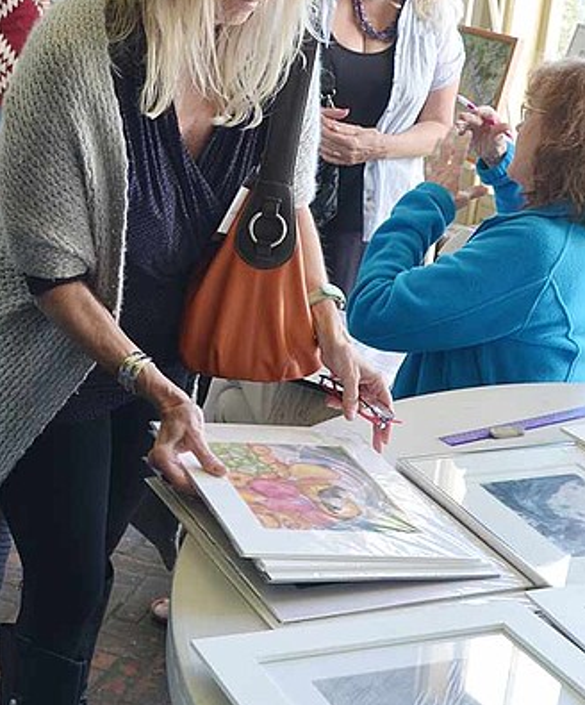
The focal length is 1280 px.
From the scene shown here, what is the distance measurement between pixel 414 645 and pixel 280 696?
0.56ft

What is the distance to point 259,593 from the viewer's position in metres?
1.25

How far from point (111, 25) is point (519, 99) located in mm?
3673

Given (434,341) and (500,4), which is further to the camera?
(500,4)

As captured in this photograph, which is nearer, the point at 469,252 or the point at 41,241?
the point at 41,241

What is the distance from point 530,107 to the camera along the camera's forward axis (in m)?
2.04

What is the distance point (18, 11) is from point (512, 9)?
1.94 meters

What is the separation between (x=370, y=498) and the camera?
4.77ft

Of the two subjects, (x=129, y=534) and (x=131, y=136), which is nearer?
(x=131, y=136)

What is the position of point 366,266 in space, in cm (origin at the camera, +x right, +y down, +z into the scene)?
(12, -14, 215)

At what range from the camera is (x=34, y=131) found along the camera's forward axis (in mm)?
1593

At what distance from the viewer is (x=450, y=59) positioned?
119 inches

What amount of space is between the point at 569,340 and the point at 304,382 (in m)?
0.43

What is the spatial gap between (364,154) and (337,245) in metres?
0.22

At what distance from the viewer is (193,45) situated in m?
1.62

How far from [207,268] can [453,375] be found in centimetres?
52

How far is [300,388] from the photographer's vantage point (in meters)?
2.20

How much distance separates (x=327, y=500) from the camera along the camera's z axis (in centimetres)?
143

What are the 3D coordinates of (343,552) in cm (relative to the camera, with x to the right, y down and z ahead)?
(5, 20, 129)

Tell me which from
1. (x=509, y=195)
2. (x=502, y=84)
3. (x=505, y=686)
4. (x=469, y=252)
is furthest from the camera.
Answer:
(x=502, y=84)

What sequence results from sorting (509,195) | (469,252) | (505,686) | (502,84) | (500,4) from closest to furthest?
1. (505,686)
2. (469,252)
3. (509,195)
4. (502,84)
5. (500,4)

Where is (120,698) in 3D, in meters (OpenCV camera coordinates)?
(-0.34, 0.67, 2.52)

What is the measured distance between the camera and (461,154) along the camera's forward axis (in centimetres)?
284
